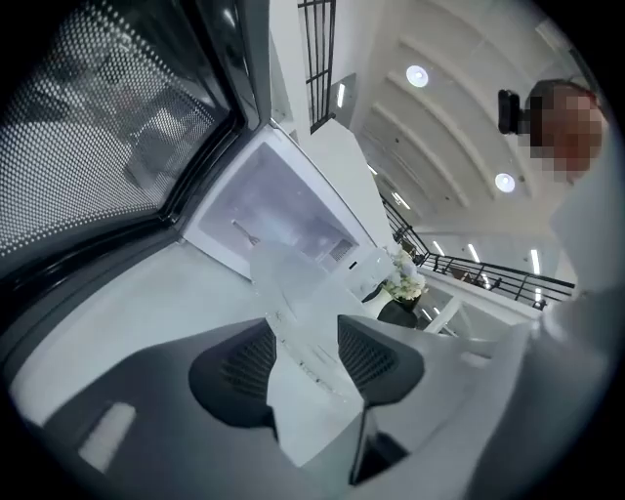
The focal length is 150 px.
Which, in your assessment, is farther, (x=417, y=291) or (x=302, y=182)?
(x=417, y=291)

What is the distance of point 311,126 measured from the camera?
2.78 meters

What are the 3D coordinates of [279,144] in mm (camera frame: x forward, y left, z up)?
(194, 45, 159)

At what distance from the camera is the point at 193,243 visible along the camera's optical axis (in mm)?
221

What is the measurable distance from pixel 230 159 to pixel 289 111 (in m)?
3.06

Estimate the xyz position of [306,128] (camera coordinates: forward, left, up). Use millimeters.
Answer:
(2643, 66, 2584)

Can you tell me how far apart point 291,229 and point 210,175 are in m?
0.40

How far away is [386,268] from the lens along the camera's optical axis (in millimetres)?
339

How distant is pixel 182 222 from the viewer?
171 mm

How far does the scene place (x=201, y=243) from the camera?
22.6 cm

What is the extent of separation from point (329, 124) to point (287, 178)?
3.81m

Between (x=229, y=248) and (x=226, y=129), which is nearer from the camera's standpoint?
(x=226, y=129)

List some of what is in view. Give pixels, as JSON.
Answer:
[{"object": "plate", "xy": [293, 303]}]

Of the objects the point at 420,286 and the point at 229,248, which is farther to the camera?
the point at 420,286

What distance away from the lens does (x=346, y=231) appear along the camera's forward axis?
0.31m

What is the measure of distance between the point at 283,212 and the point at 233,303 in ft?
1.22

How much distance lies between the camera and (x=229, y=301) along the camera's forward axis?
0.22m

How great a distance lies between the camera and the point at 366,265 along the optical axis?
1.119 ft
